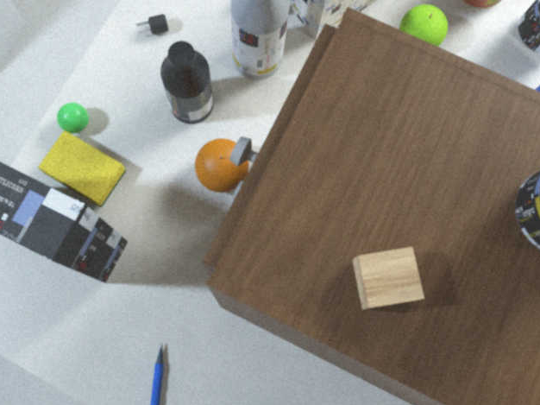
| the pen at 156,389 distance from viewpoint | 71.2 cm |
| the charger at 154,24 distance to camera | 80.1 cm |
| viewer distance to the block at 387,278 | 42.0 cm |
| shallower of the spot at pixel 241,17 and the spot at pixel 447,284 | the spot at pixel 447,284 |
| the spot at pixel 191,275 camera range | 75.4 cm |
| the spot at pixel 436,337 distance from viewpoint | 43.5 cm |
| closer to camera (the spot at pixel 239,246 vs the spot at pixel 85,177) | the spot at pixel 239,246 |
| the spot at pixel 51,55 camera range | 182.0 cm |
